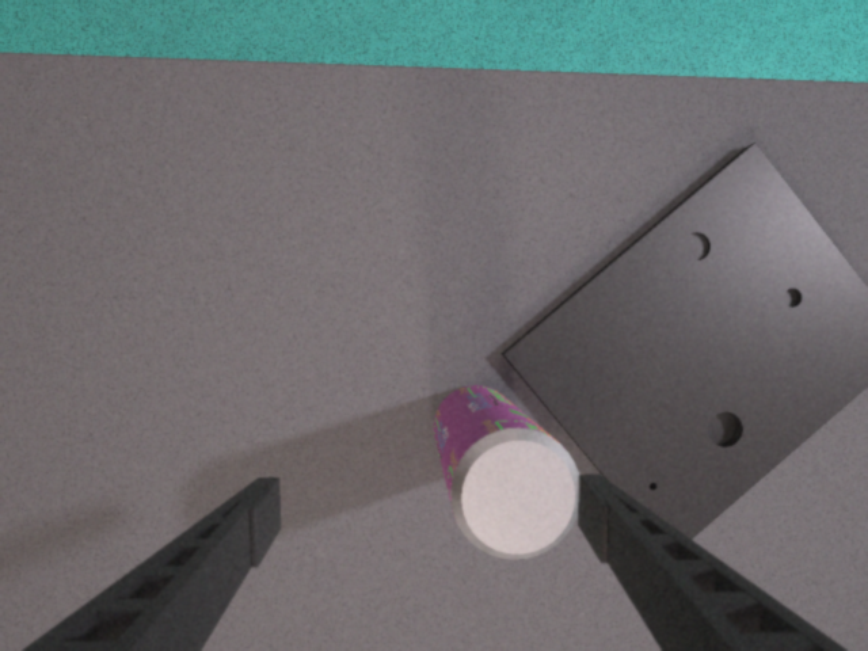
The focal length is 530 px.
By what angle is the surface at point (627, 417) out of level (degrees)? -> 0
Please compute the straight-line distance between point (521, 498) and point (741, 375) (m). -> 0.21
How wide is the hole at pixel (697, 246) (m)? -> 0.02
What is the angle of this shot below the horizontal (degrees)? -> 87
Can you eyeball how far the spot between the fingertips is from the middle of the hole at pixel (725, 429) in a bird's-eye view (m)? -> 0.20
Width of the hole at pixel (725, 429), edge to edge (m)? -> 0.02
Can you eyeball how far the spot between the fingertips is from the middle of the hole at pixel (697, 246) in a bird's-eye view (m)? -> 0.20
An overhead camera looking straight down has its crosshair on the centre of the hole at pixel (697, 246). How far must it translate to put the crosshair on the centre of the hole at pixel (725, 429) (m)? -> 0.12
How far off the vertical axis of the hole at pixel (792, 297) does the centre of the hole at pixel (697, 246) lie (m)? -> 0.07
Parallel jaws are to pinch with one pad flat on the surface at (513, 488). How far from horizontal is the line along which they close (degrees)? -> 90
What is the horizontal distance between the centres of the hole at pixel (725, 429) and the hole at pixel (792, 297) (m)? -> 0.10
